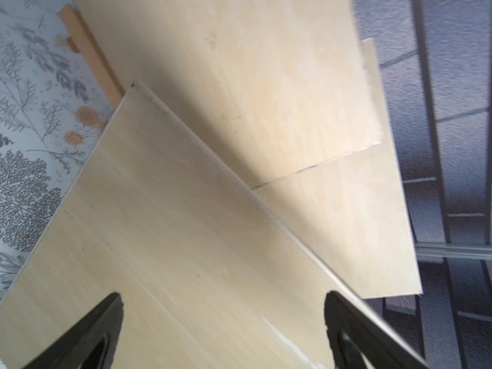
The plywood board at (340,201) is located 14.7in from the end effector's fingertips.
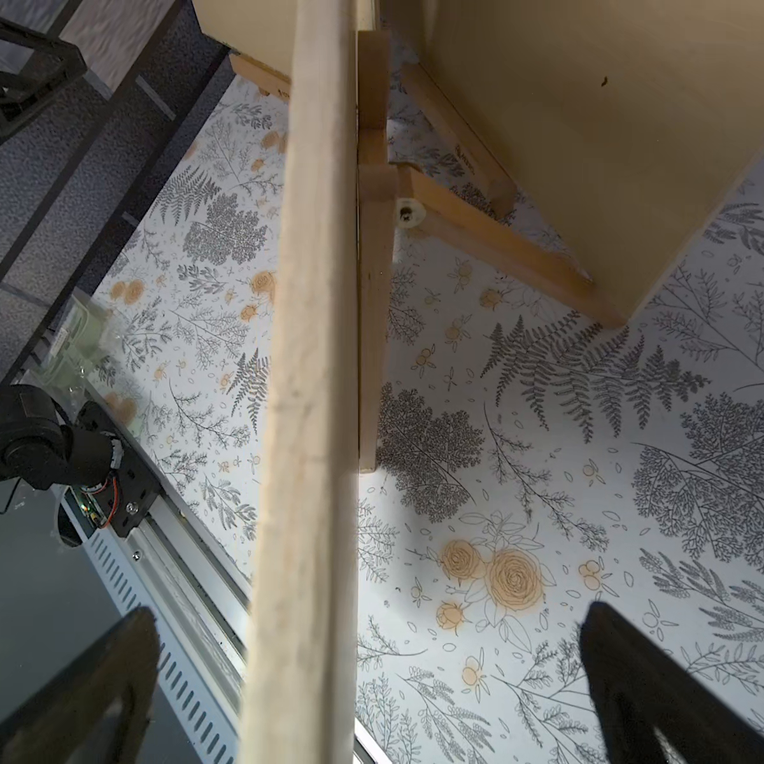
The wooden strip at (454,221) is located 7.4in from the end effector's fingertips.
